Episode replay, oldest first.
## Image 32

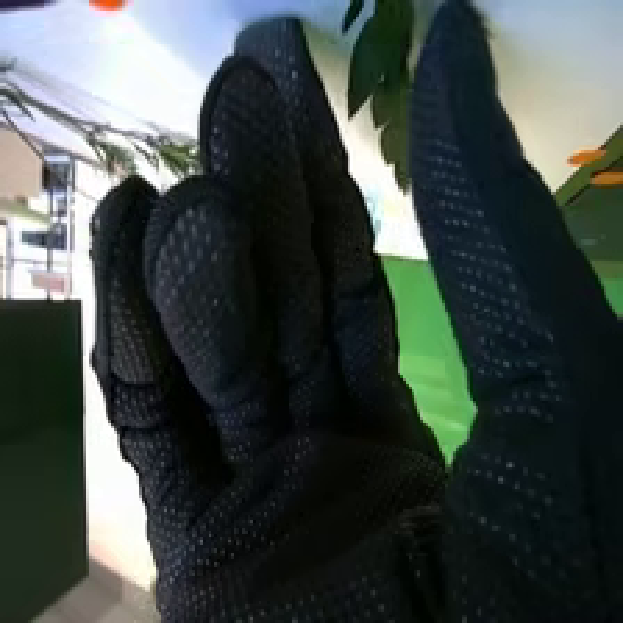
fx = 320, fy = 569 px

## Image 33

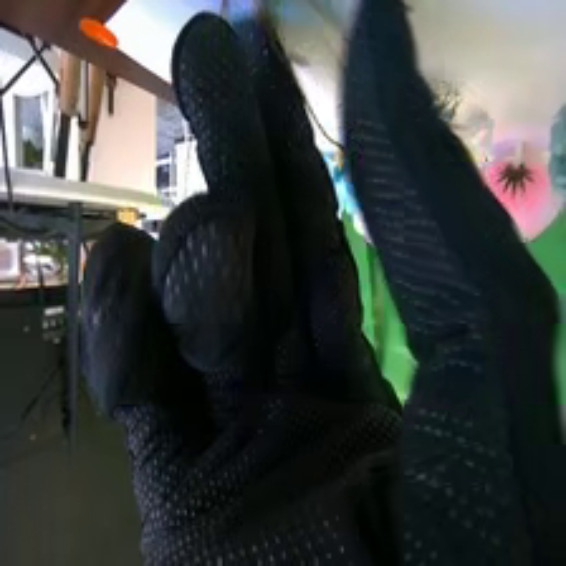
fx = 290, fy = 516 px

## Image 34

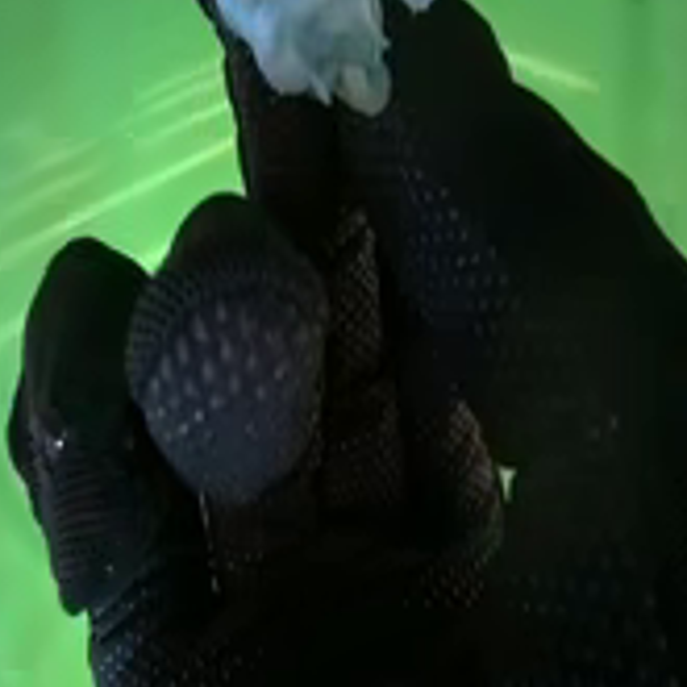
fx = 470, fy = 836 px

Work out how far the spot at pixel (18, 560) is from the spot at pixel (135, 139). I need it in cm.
About 44.4 centimetres
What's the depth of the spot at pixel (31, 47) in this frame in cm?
About 61.8 centimetres
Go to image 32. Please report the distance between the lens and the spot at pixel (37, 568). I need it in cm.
About 60.0 centimetres
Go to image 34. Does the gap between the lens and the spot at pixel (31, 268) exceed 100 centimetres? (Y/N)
N
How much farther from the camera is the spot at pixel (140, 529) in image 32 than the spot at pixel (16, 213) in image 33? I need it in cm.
223.2 centimetres
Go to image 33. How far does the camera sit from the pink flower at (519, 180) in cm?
About 19.6 centimetres
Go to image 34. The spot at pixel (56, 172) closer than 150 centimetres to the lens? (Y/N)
Y
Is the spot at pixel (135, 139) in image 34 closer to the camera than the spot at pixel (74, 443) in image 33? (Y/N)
N
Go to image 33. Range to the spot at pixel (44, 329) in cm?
About 48.1 centimetres
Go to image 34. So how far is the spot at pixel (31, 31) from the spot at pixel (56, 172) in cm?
About 10.7 centimetres
